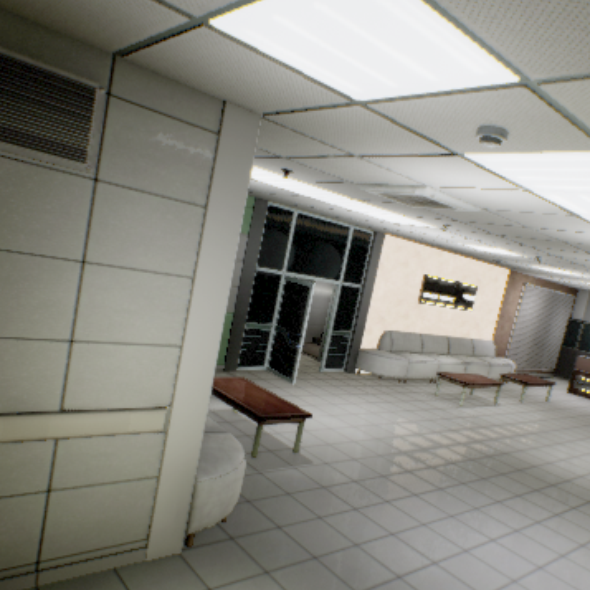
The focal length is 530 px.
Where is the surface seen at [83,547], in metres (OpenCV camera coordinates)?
(-1.42, 1.72, 3.53)

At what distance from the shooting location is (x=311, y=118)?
3528 millimetres

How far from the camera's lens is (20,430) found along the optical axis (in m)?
3.11

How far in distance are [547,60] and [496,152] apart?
1436mm

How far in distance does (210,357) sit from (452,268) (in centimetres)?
1126

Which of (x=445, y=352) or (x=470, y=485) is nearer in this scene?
(x=470, y=485)

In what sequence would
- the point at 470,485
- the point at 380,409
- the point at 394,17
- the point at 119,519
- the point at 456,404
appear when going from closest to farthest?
the point at 394,17
the point at 119,519
the point at 470,485
the point at 380,409
the point at 456,404

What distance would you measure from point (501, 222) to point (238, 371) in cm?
582

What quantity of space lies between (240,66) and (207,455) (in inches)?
117

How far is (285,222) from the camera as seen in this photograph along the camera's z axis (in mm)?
10413

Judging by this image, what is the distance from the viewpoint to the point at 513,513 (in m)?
5.90

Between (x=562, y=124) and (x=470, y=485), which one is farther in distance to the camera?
(x=470, y=485)

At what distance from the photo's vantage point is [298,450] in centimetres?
652

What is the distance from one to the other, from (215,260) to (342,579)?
2656 millimetres

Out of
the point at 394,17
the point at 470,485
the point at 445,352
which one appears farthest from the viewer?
the point at 445,352

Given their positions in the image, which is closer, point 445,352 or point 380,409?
point 380,409

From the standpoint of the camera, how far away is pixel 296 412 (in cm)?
644

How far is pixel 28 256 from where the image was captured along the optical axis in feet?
9.96

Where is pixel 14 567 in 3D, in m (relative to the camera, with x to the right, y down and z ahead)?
(-1.75, 1.71, 3.26)

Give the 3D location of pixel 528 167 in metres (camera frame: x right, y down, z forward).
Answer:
(1.58, -0.85, 3.58)

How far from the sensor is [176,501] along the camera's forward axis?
3882 mm

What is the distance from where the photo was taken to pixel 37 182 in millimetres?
3003

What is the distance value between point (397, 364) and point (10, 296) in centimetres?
988
